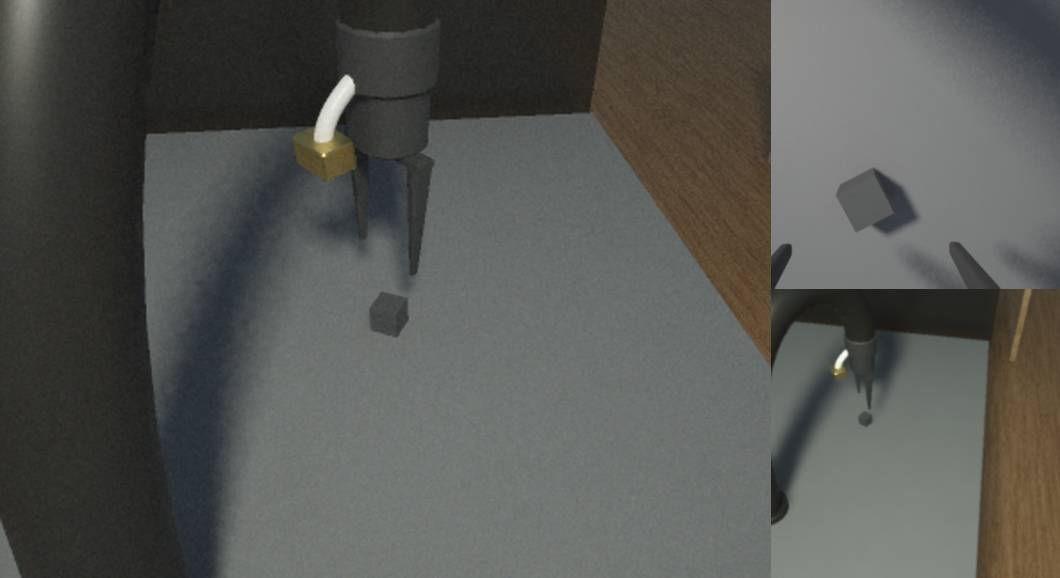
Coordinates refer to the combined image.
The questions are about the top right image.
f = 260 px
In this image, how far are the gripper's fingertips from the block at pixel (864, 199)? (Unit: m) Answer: 0.051
